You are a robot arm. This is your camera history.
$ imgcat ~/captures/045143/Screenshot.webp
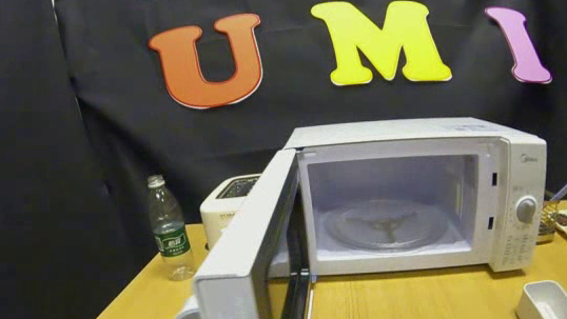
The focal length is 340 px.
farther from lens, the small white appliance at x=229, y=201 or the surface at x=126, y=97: surface at x=126, y=97
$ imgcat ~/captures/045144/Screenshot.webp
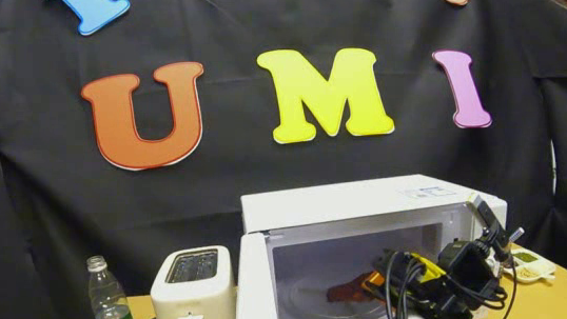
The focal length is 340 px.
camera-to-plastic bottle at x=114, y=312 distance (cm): 37
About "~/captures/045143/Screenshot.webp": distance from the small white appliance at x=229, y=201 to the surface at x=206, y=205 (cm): 4
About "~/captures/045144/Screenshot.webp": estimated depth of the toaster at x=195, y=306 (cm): 38
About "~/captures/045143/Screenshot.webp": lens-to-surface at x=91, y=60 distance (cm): 80
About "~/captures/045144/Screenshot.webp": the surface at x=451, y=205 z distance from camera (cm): 44
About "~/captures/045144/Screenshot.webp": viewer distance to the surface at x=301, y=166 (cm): 84
